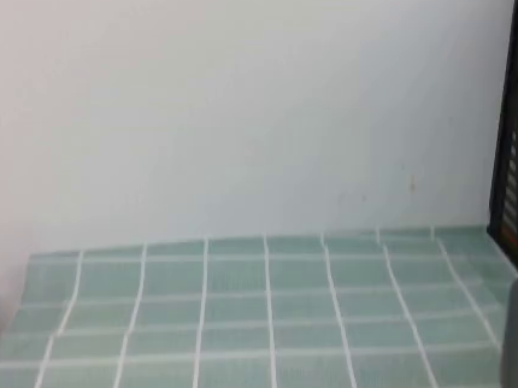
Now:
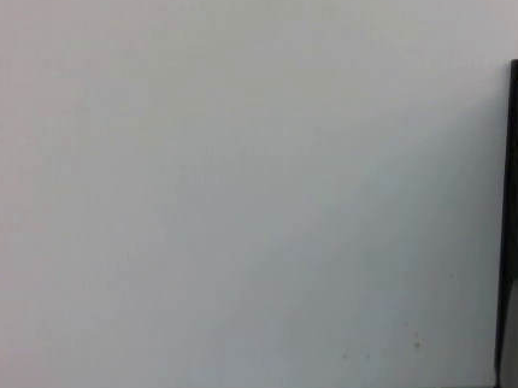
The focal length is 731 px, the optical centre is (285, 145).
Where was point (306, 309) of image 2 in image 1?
[304, 151]
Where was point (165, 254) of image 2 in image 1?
[161, 94]
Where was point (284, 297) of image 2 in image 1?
[282, 138]
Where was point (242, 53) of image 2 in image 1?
out of view
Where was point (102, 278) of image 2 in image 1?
[98, 117]
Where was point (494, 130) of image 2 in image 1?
out of view
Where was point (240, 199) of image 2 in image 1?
[237, 38]
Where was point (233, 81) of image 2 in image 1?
out of view
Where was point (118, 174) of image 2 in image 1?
[109, 9]
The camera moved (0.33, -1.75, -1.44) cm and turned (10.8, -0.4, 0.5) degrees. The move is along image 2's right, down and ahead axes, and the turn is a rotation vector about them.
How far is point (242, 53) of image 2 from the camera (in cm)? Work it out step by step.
Same point in image 1: out of view, so can't triangulate
Depth by eye: about 55.9 cm
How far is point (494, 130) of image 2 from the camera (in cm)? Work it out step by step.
Same point in image 1: out of view, so can't triangulate
Depth by eye: about 59.8 cm
